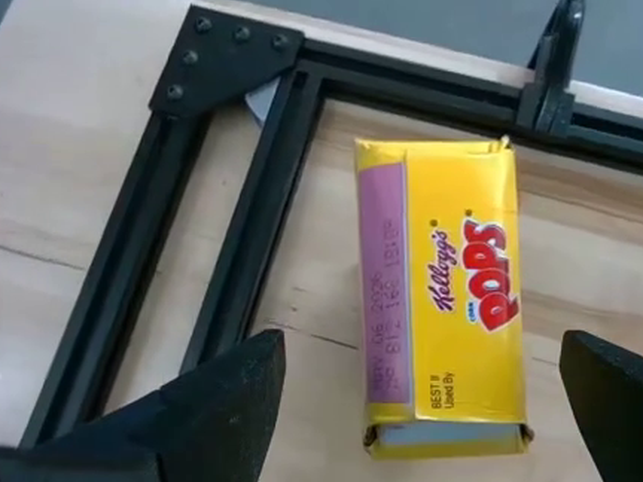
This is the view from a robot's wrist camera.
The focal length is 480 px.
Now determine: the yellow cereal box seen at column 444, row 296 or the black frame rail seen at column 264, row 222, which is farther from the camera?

black frame rail

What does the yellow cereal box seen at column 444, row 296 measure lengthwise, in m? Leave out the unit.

0.074

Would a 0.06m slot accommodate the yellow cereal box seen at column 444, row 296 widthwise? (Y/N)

Y

